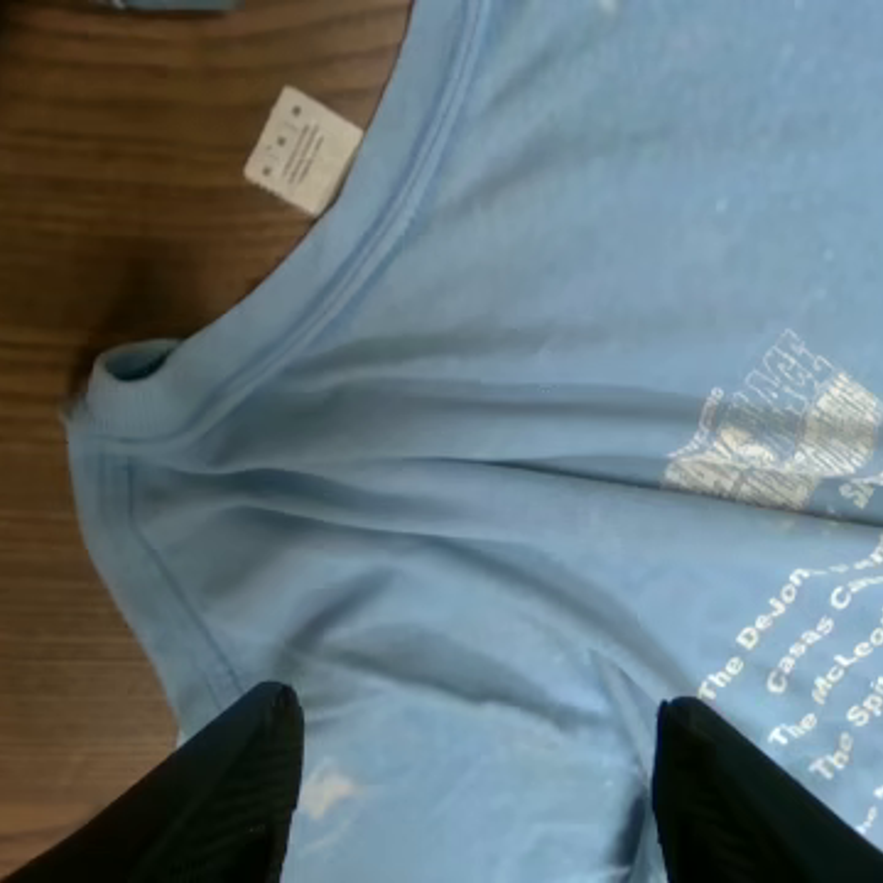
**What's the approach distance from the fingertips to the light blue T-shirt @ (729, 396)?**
166 millimetres.

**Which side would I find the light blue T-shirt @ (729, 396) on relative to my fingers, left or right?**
Right.

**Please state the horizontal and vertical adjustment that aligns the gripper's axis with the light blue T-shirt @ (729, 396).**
Right 79 millimetres; down 27 millimetres.

